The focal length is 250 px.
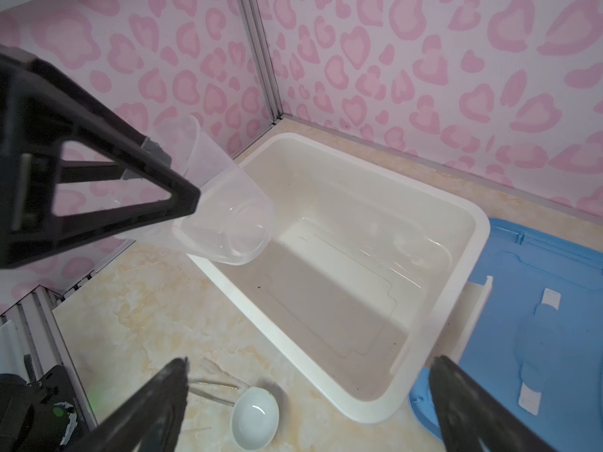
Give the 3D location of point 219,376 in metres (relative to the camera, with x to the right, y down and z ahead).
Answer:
(-0.124, 0.213, 0.388)

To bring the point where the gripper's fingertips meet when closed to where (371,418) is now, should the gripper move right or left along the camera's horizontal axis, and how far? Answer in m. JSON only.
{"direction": "right", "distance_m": 0.050}

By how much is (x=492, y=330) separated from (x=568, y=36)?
1.266ft

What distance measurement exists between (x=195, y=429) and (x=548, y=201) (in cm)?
68.6

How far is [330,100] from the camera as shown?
0.670 metres

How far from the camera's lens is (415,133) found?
22.21 inches

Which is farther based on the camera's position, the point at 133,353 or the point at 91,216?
the point at 133,353

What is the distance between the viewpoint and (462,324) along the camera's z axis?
210mm

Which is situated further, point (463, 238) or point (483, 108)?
point (483, 108)

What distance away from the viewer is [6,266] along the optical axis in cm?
9.6

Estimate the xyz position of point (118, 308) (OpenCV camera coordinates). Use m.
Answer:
(-0.350, 0.147, 0.494)

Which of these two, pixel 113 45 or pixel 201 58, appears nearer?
pixel 113 45

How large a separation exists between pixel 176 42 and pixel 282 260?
1.688 feet

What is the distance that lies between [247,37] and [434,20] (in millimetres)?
474

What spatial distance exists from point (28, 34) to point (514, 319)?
851 mm

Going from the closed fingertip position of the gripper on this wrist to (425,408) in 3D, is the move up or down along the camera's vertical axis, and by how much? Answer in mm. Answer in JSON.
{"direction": "down", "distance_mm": 162}

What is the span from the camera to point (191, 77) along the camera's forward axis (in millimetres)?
623

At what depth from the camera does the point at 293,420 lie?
0.337 m

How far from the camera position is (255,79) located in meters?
0.750

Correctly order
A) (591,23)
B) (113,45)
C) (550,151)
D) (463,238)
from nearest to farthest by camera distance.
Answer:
1. (463,238)
2. (591,23)
3. (550,151)
4. (113,45)

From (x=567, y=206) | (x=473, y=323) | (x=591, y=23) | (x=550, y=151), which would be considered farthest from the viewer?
(x=567, y=206)

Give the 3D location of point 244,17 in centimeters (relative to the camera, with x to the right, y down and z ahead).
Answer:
(-14.3, -49.5, 64.7)

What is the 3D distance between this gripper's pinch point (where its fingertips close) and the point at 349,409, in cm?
12.8

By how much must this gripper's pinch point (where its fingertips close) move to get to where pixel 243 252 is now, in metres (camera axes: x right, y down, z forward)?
(-0.050, -0.029, 0.123)

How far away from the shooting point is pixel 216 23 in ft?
2.012

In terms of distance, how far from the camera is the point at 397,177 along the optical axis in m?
0.315

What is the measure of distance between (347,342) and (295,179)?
267 millimetres
